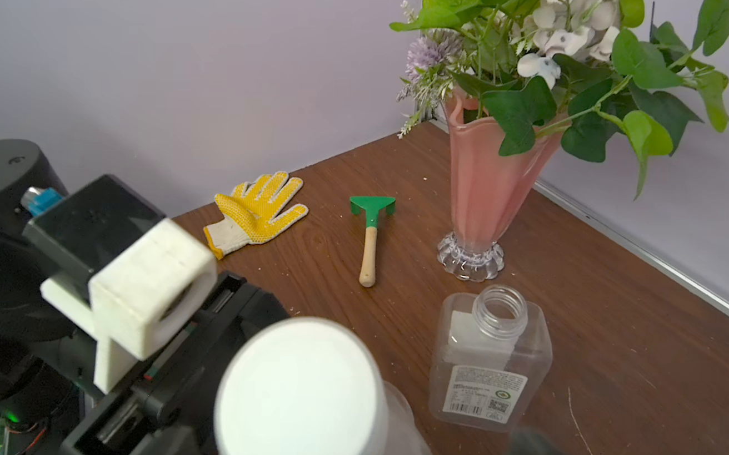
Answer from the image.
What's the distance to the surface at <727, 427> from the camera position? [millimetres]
403 mm
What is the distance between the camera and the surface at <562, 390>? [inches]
16.8 in
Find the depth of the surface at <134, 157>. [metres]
0.592 m
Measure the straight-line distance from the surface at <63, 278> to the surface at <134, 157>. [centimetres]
57.6 cm
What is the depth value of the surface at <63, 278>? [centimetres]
10.9 cm
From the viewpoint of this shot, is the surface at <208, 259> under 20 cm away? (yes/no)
yes
